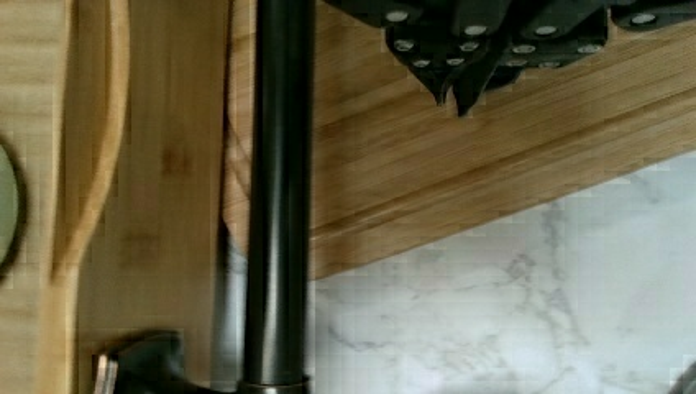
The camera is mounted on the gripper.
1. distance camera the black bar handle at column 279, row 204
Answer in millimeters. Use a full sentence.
The estimated depth of the black bar handle at column 279, row 204 from the camera is 173 mm.
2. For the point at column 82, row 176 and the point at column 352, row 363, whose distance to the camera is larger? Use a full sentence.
Given the point at column 82, row 176 and the point at column 352, row 363, the farther one from the lens is the point at column 352, row 363.
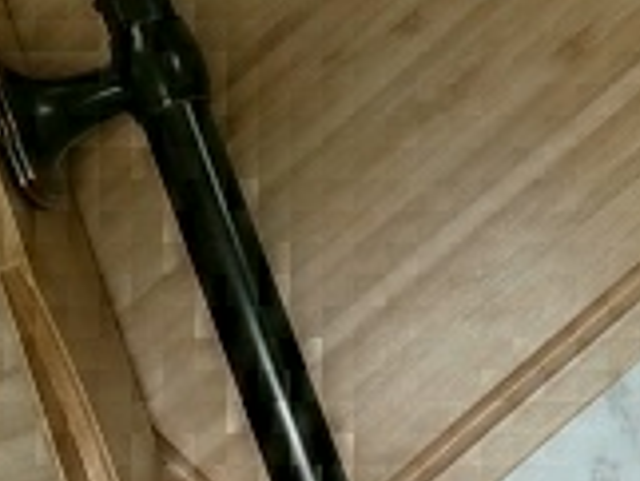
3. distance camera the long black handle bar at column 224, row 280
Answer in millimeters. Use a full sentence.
The estimated depth of the long black handle bar at column 224, row 280 from the camera is 365 mm.
